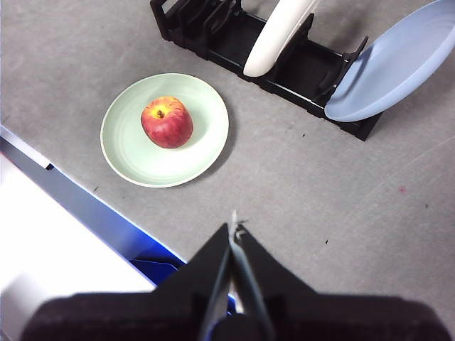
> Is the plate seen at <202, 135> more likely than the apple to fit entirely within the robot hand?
no
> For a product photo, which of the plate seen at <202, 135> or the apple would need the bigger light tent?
the plate
